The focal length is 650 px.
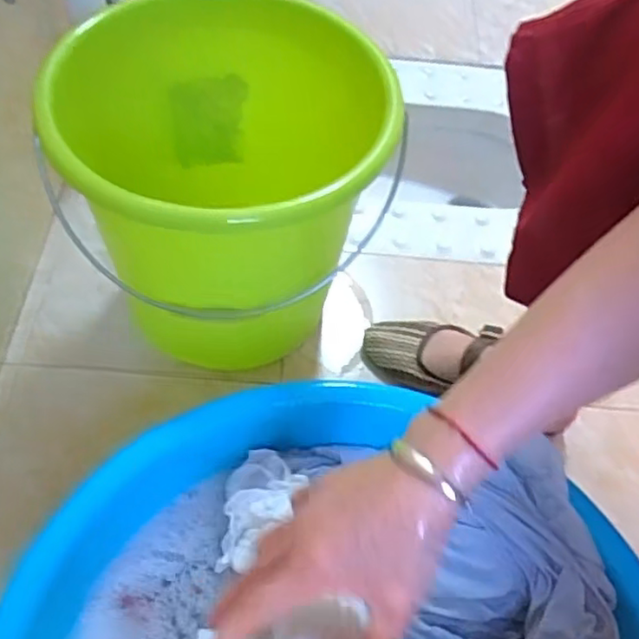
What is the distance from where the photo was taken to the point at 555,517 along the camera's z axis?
19.99 inches

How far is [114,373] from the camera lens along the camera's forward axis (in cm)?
73.6

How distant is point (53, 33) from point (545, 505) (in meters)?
0.755

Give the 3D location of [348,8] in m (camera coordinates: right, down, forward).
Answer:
(0.054, -0.595, 1.254)

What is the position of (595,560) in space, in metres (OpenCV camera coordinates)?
(0.210, 0.184, 0.495)

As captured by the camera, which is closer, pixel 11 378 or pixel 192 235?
pixel 192 235

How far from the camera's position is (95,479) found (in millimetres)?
506

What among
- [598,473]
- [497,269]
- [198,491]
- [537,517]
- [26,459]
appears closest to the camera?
[537,517]

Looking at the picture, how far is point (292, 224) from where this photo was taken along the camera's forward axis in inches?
19.88

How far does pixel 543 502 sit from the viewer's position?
1.672ft

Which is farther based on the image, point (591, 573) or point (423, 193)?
point (423, 193)

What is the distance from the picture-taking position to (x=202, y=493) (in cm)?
56.5

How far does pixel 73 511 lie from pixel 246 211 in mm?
271

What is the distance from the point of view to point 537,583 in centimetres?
46.7

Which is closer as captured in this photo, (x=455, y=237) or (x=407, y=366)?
(x=407, y=366)

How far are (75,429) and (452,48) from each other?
0.911 metres

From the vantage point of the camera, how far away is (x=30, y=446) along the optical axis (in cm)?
66.4

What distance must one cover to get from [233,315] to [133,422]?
0.196m

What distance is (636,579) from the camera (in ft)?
1.661

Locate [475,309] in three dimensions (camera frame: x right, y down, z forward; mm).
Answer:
(199, -13, 834)

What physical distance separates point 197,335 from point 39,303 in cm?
23.5

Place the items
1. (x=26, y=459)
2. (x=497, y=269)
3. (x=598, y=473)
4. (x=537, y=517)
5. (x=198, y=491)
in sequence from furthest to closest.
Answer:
1. (x=497, y=269)
2. (x=598, y=473)
3. (x=26, y=459)
4. (x=198, y=491)
5. (x=537, y=517)

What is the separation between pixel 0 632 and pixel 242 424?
9.27 inches
